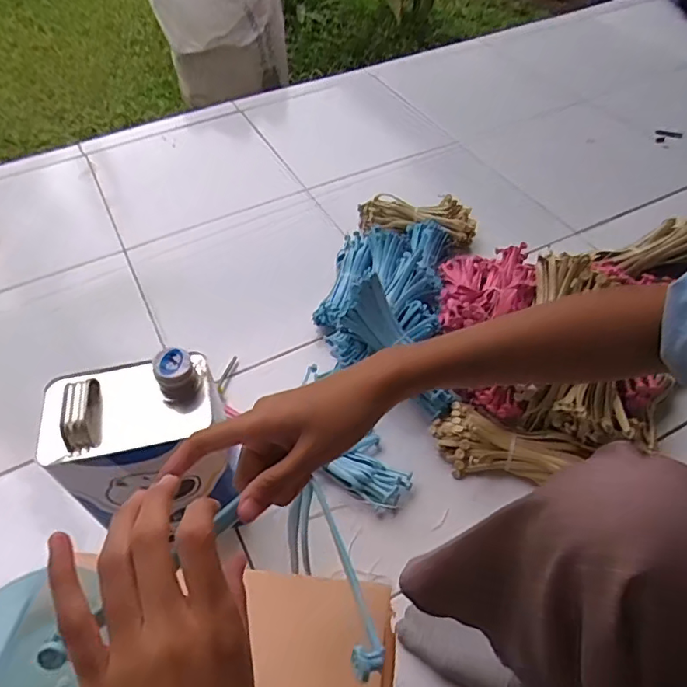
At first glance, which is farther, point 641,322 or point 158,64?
point 158,64

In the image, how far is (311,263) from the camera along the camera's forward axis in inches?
49.29

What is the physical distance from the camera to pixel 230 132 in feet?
4.333

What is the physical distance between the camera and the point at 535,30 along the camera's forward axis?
4.472ft

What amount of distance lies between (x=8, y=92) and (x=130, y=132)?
0.984 meters

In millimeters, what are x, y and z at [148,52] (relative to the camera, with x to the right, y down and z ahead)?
(-757, -1132, 2094)

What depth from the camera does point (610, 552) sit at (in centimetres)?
27.9

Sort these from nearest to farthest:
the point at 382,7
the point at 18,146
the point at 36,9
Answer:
1. the point at 18,146
2. the point at 382,7
3. the point at 36,9

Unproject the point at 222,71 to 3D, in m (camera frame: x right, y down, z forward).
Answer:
(-0.337, -0.760, 1.502)

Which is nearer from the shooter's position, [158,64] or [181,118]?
[181,118]

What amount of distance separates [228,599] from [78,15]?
9.057ft

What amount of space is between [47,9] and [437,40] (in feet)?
5.441

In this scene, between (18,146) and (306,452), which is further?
(18,146)

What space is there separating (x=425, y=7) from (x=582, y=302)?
2.292 meters

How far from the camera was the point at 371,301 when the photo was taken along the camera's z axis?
75.5 cm

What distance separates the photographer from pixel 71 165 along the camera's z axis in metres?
1.187

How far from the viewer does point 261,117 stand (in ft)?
5.334

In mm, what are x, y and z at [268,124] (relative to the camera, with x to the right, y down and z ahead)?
(-231, -673, 1656)

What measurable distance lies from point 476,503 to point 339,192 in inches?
28.66

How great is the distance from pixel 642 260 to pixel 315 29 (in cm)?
157.3

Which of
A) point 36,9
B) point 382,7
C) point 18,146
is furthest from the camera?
point 36,9

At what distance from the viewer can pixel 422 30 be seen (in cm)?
210.9

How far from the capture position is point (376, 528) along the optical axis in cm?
68.8
